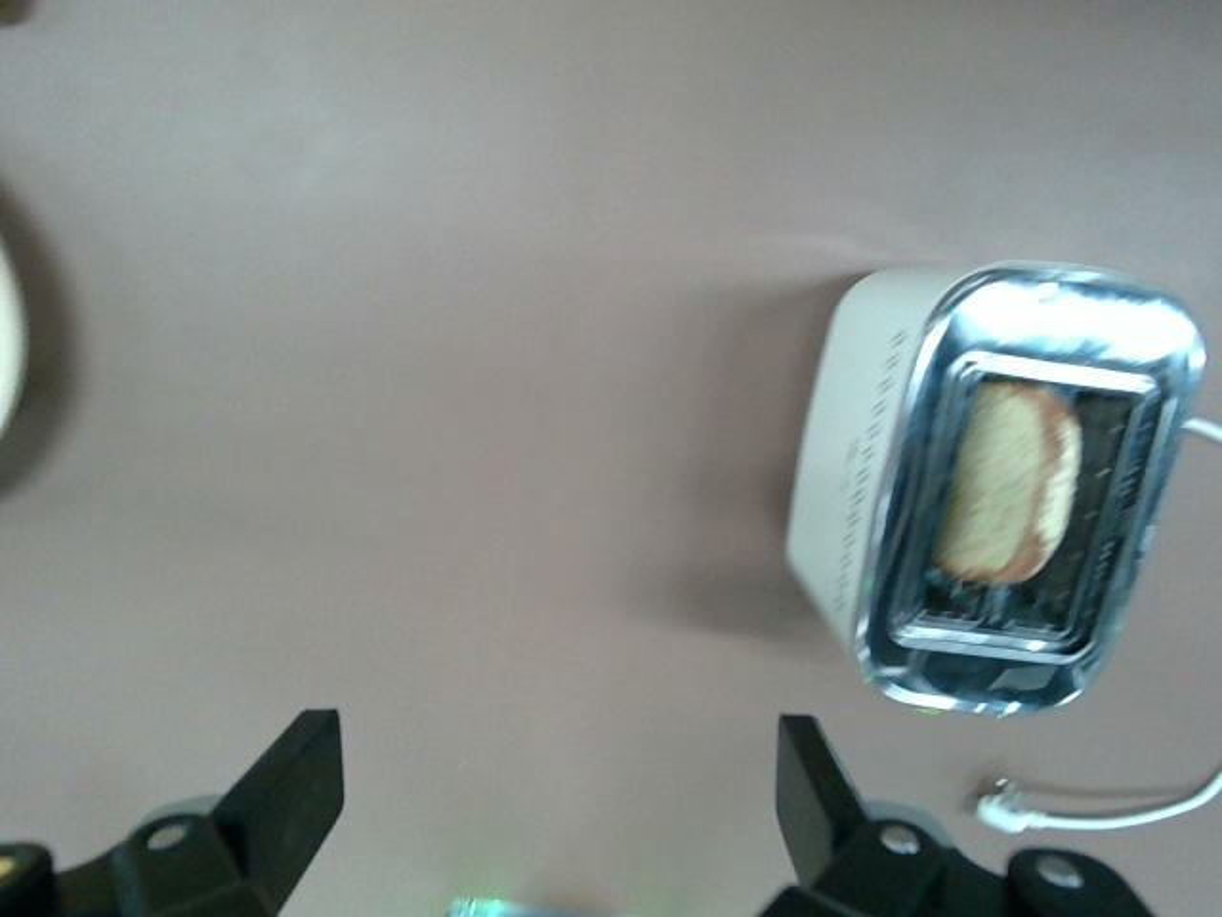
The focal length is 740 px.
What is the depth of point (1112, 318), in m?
0.371
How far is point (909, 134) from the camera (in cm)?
51.5
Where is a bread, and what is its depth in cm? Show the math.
Location: (1020, 449)
Endpoints: (990, 584), (1036, 385)
Size in pixels = √((1036 - 990)² + (584 - 385)²) = 204 px
True size ≈ 11.0 cm
Depth = focal length × true size / size in pixels = 740 × 11.0 / 204 = 39.9 cm
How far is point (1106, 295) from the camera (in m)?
0.369
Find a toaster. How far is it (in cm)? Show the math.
Location: (919, 339)
Endpoints: (926, 705), (1036, 264)
Size in pixels = √((1036 - 926)² + (705 - 264)²) = 455 px
True size ≈ 24.6 cm
Depth = focal length × true size / size in pixels = 740 × 24.6 / 455 = 40.0 cm
